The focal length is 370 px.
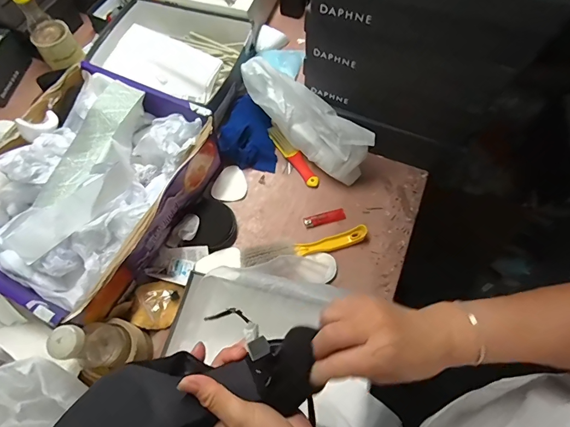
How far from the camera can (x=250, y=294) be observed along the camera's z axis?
57.6 centimetres

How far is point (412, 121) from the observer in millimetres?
662

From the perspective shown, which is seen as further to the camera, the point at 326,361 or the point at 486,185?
the point at 486,185

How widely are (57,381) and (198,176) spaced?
1.248 feet

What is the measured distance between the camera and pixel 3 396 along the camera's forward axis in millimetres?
424

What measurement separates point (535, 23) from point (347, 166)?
0.335 metres

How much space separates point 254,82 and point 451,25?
1.156 ft

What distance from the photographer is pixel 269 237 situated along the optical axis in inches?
27.54

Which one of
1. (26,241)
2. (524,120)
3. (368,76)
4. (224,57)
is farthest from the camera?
(524,120)

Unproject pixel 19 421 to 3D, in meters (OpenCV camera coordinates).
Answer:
(-0.323, 0.253, 0.433)

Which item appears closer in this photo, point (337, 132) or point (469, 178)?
point (337, 132)

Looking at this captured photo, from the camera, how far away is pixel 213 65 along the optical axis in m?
0.810

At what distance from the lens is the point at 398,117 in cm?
66.6

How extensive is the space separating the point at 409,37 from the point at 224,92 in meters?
0.400

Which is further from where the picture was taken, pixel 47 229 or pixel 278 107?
pixel 278 107

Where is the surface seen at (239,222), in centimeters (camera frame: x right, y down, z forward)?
(-8.8, 1.7, 71.0)

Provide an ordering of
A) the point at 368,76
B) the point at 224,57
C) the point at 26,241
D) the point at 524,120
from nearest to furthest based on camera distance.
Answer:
the point at 26,241 < the point at 368,76 < the point at 224,57 < the point at 524,120

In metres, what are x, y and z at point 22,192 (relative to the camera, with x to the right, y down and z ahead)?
(-0.442, -0.035, 0.596)

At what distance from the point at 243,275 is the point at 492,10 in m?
0.470

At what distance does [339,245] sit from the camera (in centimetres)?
68.7

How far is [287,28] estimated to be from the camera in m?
0.945

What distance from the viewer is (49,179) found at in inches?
23.16

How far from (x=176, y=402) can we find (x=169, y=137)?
44.2 cm
